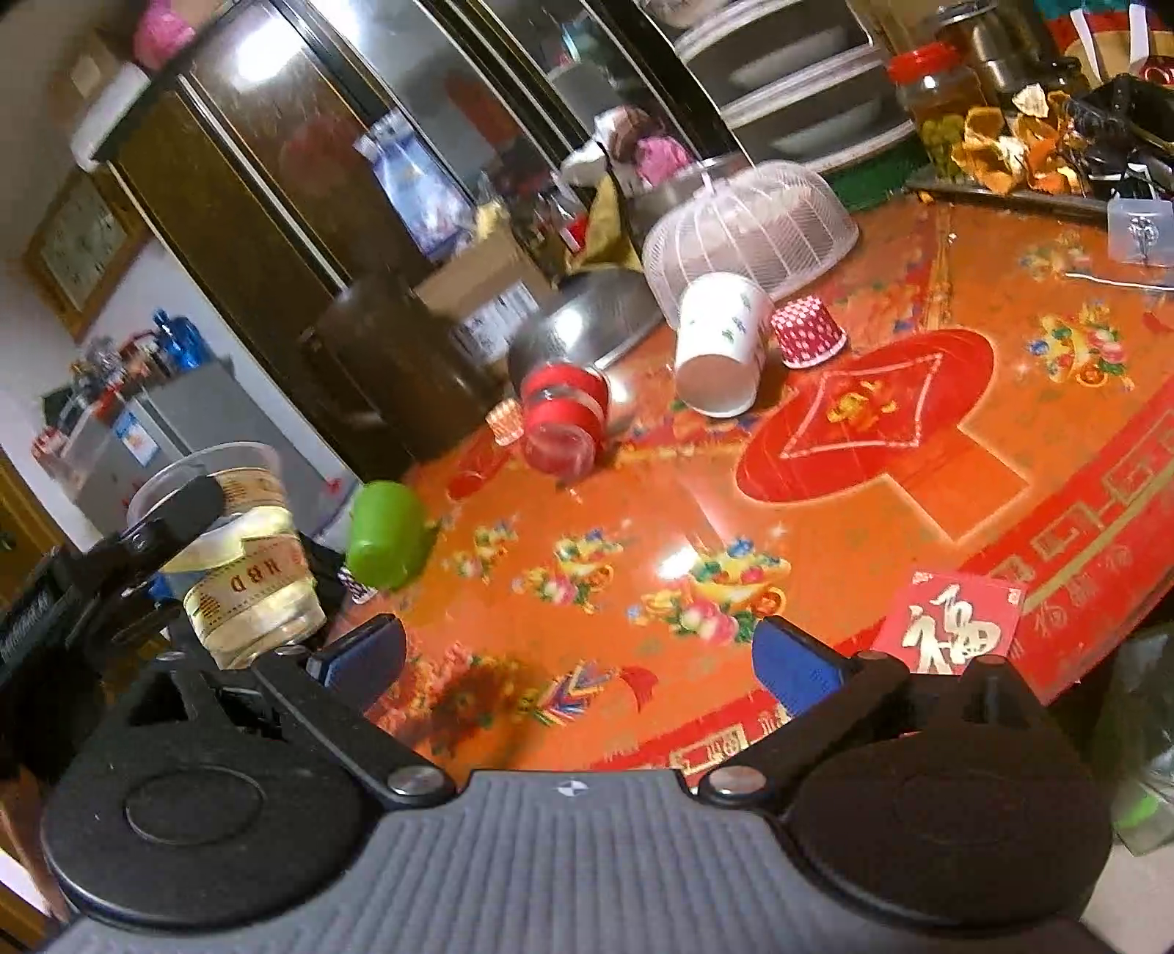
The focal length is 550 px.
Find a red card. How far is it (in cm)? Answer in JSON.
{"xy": [951, 624], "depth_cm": 15.4}
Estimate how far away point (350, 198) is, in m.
1.095
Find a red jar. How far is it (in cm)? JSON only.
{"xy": [562, 422], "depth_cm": 38.0}
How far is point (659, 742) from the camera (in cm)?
19.8
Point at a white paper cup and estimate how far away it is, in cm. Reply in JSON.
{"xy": [720, 352], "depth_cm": 30.7}
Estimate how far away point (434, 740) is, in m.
0.278
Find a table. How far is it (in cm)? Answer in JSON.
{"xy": [954, 470], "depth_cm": 19.8}
